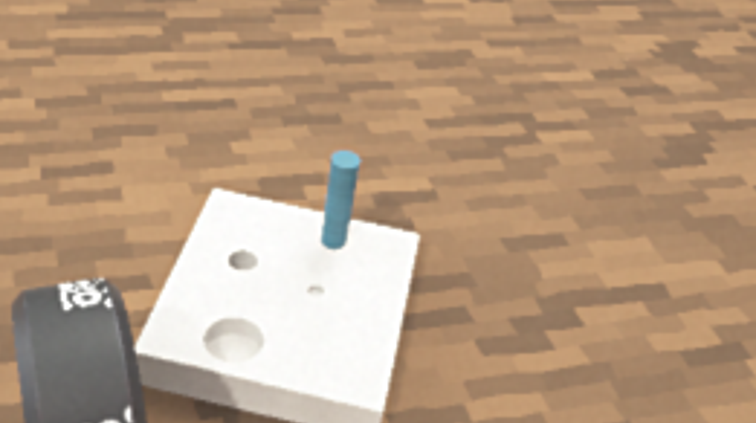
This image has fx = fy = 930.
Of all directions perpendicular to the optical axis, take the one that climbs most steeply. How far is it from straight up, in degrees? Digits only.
40
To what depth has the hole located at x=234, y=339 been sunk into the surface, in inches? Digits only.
0.4
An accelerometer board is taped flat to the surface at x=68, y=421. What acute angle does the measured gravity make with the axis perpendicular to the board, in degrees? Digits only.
42
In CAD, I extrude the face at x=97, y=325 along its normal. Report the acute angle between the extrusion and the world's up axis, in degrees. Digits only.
3
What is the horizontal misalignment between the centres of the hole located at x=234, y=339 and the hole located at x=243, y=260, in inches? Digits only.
1.8
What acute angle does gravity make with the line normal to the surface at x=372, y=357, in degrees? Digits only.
0
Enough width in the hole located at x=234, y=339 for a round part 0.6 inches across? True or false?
True.
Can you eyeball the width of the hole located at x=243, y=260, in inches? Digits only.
0.5
